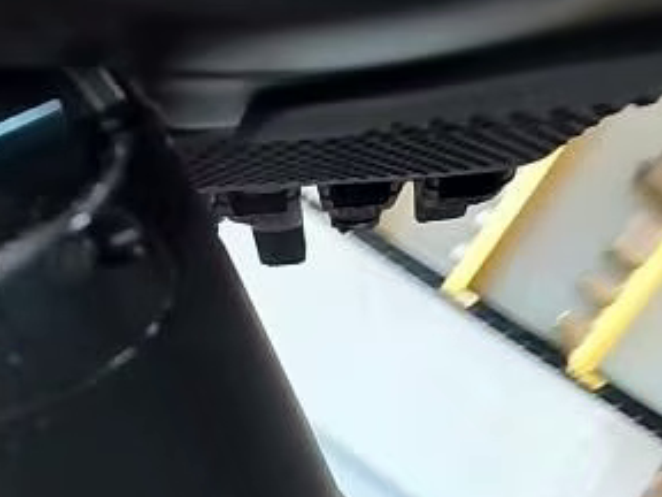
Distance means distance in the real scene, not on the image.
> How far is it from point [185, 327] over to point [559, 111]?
Roughly 4.1 cm.
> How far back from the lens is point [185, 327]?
Roughly 5.4 cm.
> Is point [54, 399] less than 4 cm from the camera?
No.
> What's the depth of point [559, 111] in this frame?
Roughly 7.0 cm.
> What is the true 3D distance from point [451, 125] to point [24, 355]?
Roughly 4.5 cm.
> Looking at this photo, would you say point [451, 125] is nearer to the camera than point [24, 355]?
No.
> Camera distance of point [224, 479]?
Roughly 5.6 cm.
